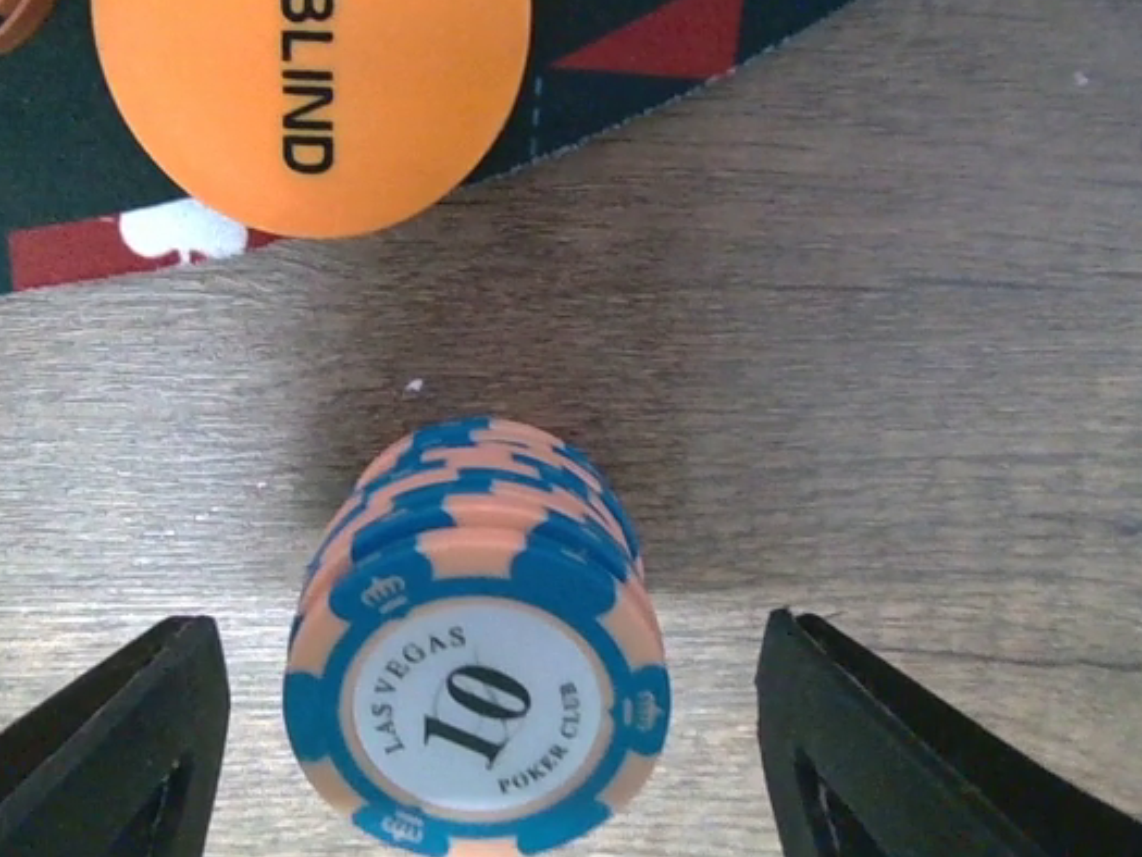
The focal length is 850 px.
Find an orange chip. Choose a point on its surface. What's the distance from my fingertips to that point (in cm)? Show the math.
Where the fingertips would meet: at (492, 667), depth: about 9.5 cm
Orange chip: at (312, 7), depth: about 9.3 cm
Forward = object depth - fingertip depth = 9.3 - 9.5 = -0.2 cm
Right of the fingertips: about -2.0 cm
Down from the fingertips: about -7.3 cm
Straight-line distance = sqrt(forward^2 + right^2 + down^2) = sqrt((-0.2)^2 + (-2.0)^2 + (-7.3)^2) = 7.6 cm
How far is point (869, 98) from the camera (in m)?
0.101
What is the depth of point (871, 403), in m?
0.112
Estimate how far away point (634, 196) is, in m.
0.105
